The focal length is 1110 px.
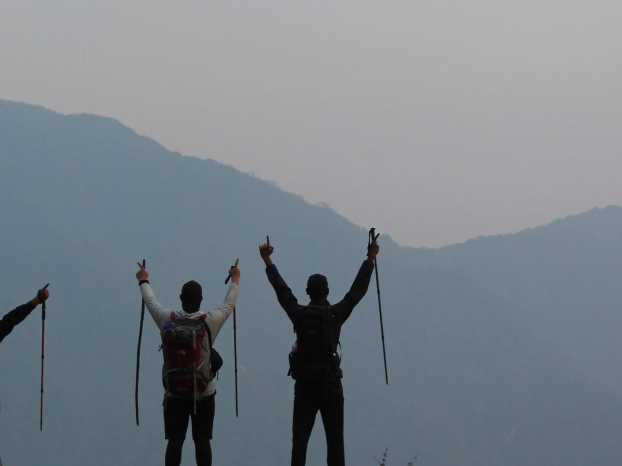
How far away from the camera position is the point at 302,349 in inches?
474

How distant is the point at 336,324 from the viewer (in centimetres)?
1213

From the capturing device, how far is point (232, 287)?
11930 mm

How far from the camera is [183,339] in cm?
1169

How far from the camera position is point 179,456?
39.7 feet

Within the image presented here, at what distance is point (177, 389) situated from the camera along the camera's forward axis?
38.4 ft

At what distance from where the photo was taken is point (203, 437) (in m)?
11.7

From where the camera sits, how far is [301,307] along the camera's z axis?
1186cm

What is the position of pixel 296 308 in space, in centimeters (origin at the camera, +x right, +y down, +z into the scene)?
(-16, 82, 1202)

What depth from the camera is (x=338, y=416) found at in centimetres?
1212
